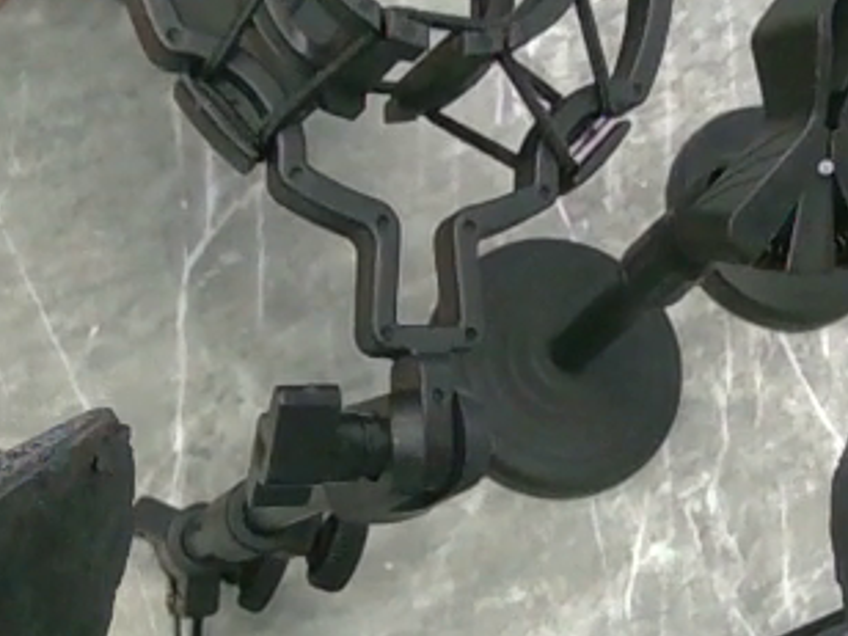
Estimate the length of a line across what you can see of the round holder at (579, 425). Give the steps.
True span ≈ 10.8 cm
Edges: (569, 243), (569, 496)
Span in pixels = 496 − 243 = 253 px
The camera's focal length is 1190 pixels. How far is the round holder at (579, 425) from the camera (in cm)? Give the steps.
Distance = focal length × true span ÷ span in pixels = 1190 × 10.8 ÷ 253 = 50.8 cm
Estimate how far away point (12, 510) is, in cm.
11.3
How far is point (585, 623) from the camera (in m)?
0.470
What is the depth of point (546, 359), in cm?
48.8
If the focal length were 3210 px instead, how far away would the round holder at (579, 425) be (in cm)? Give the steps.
Distance = focal length × true span ÷ span in pixels = 3210 × 10.8 ÷ 253 = 137.0 cm
